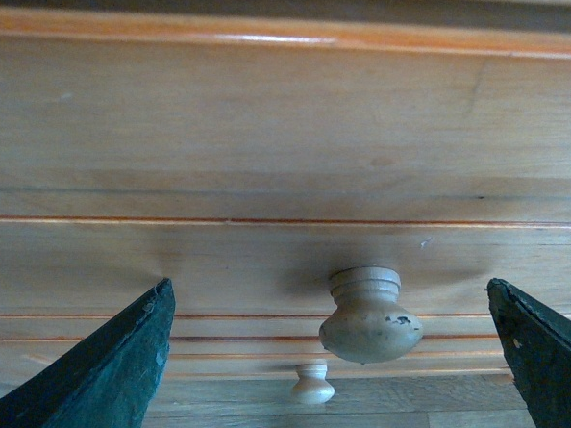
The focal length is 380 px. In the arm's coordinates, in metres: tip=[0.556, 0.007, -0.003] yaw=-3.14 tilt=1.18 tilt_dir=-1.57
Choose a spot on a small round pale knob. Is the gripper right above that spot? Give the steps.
Small round pale knob: pixel (310, 390)
Going straight down, the gripper lands at: (323, 287)
Error right in the image ≈ 0.005 m (measured parallel to the ground, though from here the point appears left of the landing spot)
Error up in the image ≈ 0.003 m
Image right, in the arm's axes = (cos(yaw), sin(yaw)) = (cos(-3.14), sin(-3.14)) = (-1.000, -0.002)
Image up, in the arm's axes = (-sin(yaw), cos(yaw)) = (0.002, -1.000)
Move = error right × image right + error up × image up = 0.005 × (-1.000, -0.002) + 0.003 × (0.002, -1.000) = (-0.005, -0.003) m
Target = tip + move = (0.556, 0.007) + (-0.005, -0.003) = (0.551, 0.004) m
Distance to move = √((-0.005)² + (-0.003)²) = 0.006 m
Lined up (within 0.02 m)? 0.006 < 0.02, so yes
